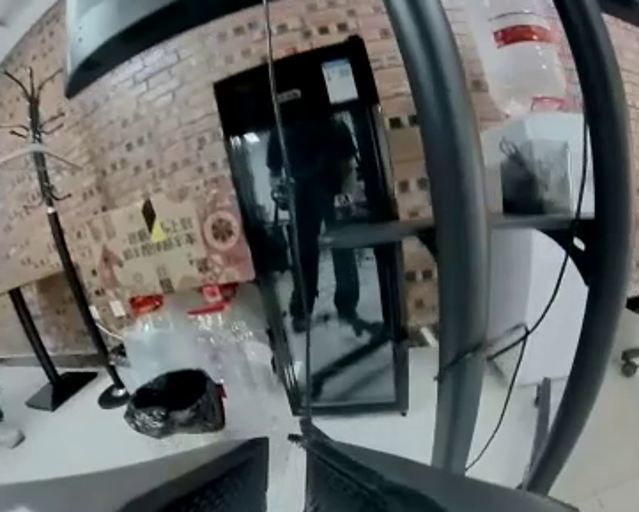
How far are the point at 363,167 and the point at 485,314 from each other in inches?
17.78

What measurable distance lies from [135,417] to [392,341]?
65.1 cm

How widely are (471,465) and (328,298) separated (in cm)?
55.2

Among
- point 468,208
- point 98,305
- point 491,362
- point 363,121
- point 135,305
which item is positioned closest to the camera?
point 468,208

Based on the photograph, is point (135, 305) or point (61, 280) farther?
point (61, 280)

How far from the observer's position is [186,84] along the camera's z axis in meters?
0.965

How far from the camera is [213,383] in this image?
59.0 cm

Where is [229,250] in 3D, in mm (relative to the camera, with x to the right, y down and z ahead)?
(-233, -18, 674)

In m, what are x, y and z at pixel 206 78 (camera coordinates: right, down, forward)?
(-0.430, -0.730, 0.958)

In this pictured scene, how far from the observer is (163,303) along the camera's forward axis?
0.729 metres

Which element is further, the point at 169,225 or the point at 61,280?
the point at 61,280

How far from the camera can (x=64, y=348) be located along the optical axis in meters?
1.343

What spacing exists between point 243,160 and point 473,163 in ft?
1.783

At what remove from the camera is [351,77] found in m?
0.570

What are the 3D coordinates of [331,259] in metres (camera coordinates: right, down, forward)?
(0.029, 0.008, 0.639)

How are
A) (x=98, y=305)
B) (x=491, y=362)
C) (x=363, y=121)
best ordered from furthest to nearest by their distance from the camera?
(x=98, y=305) > (x=491, y=362) > (x=363, y=121)

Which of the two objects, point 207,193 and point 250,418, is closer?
point 207,193

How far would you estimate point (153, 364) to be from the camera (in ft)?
2.250

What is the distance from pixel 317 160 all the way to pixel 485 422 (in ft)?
2.692

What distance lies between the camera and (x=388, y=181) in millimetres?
600

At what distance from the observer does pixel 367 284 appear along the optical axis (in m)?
0.636

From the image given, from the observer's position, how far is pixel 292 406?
72.4cm

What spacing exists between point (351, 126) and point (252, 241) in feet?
1.164
